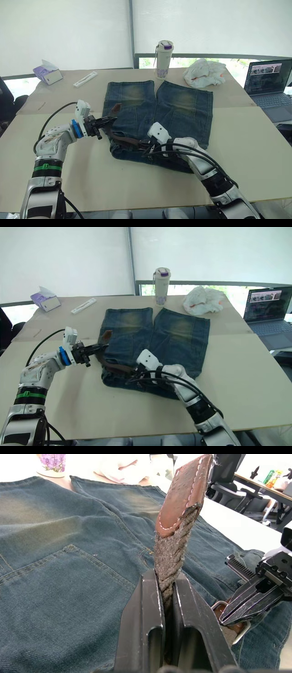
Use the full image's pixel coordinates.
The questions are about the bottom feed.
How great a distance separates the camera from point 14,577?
0.19 metres

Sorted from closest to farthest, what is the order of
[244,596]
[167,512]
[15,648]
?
[167,512], [15,648], [244,596]

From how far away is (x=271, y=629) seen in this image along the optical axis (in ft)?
0.79

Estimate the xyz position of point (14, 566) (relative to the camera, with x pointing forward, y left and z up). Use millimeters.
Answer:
(201, 149, -3)

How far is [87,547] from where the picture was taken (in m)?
0.27

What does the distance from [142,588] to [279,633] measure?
0.870 feet

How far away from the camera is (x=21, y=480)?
35.1 cm

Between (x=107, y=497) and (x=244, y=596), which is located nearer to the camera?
(x=244, y=596)

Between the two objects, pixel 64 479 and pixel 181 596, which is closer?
pixel 181 596

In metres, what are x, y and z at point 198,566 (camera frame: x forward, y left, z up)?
(0.308, -0.091, -0.004)

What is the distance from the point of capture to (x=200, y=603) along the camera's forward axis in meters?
0.07

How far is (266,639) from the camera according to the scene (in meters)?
0.22

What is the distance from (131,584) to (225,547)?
272 millimetres

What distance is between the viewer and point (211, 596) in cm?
24.9

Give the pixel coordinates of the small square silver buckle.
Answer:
(237, 629)

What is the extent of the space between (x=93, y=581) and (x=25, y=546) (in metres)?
0.10

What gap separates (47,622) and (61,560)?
0.09 m

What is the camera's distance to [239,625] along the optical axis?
206mm
